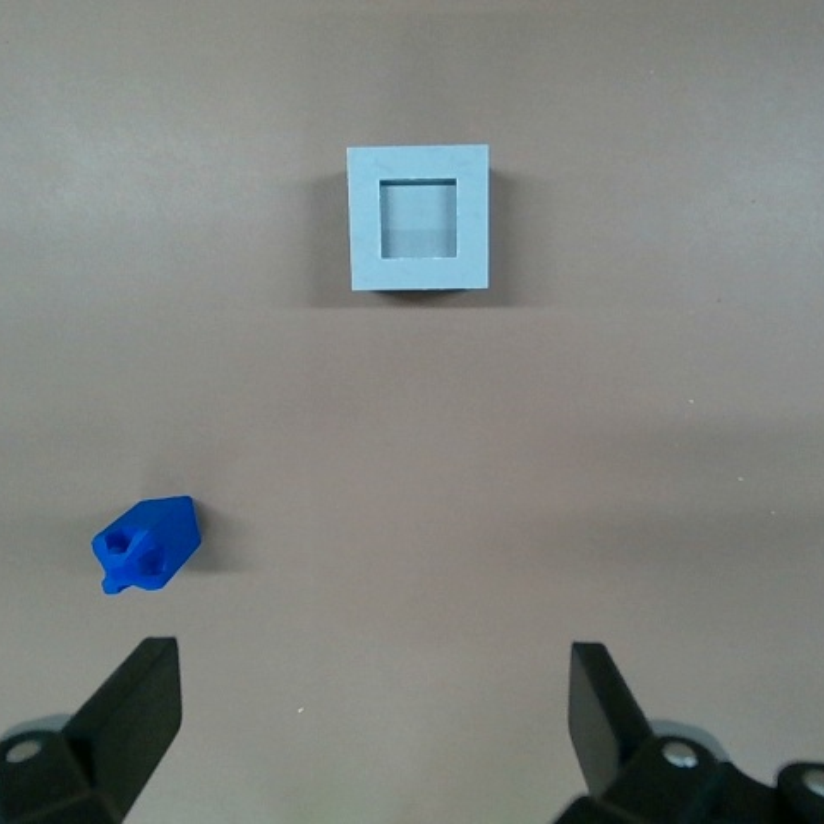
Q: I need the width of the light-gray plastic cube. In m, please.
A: 0.090
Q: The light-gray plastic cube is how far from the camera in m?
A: 0.438
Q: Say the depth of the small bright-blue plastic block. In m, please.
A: 0.476
